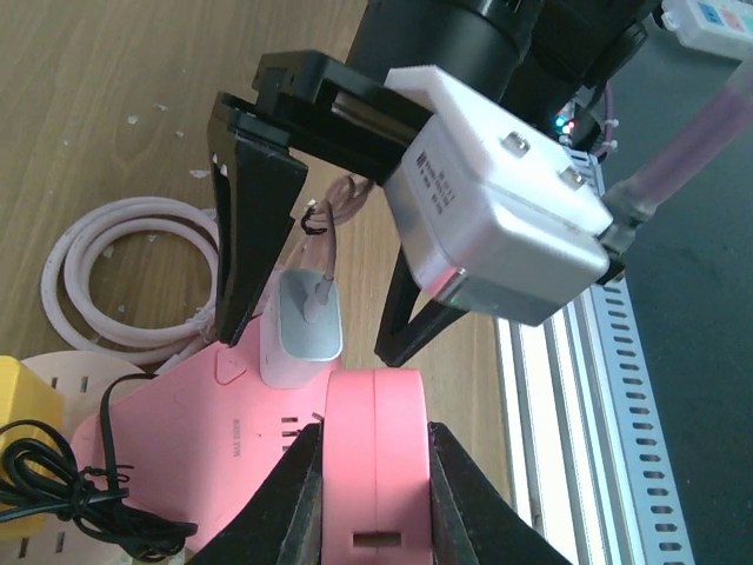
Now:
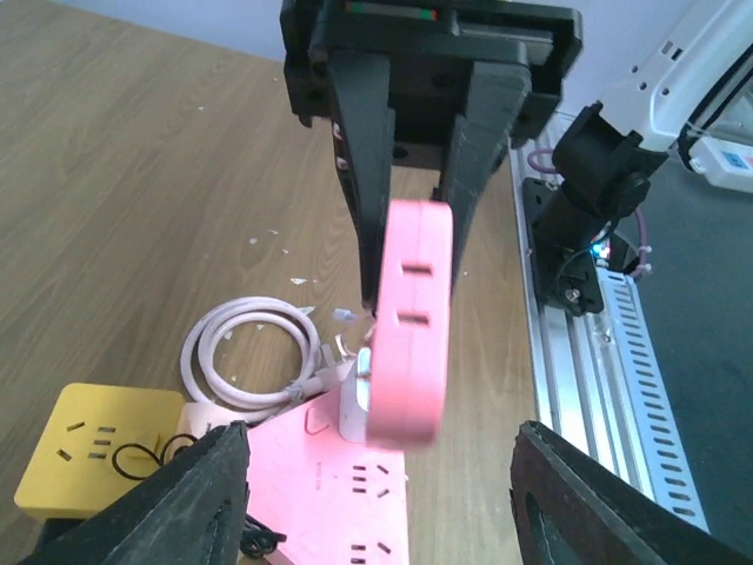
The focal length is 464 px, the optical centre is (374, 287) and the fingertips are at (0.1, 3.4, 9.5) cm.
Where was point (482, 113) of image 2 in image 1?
out of view
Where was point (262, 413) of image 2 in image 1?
[162, 352]
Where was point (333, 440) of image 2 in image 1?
[253, 388]
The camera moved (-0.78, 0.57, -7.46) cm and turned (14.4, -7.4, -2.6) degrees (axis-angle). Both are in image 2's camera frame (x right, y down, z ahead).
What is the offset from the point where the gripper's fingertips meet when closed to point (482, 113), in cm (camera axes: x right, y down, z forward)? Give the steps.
In image 1: out of view, so can't triangulate
Estimated depth ~ 14.4 cm
Right of the camera = (x - centre x) * depth / focal length = (482 - 374) * 14.4 / 464 = 3.4 cm
Down from the camera = (y - centre y) * depth / focal length = (113 - 287) * 14.4 / 464 = -5.4 cm
From the fingertips = (right, down, depth) - fingertips = (3.4, -5.4, 14.4) - (0.1, 3.4, 9.5) = (3.3, -8.8, 4.9) cm
If I closed now, would that point be between the fingertips? no
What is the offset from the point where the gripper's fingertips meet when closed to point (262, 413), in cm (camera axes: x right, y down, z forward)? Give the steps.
In image 1: (162, 352)
Lens distortion: small
With the camera's turn undone = (162, 352) rotated by (-14.4, 7.4, 2.6) degrees = (214, 463)
Disparity in y = 463 - 413 = 50 px
Pixels from centre = 463 - 287 = 176 px
Depth = (focal length * move down - pixels from centre * move ahead) / disparity = (464 * 0.57 - 176 * (-7.46)) / 50 = (264.48 - (-1312.96)) / 50 = 1577.44 / 50 = 31.5 cm
Right of the camera = (x - centre x) * depth / focal length = (262 - 374) * 31.5 / 464 = -7.6 cm
Down from the camera = (y - centre y) * depth / focal length = (413 - 287) * 31.5 / 464 = 8.6 cm
From the fingertips = (right, down, depth) - fingertips = (-7.6, 8.6, 31.5) - (0.1, 3.4, 9.5) = (-7.7, 5.2, 22.0) cm
If I closed now, would that point be between the fingertips? no
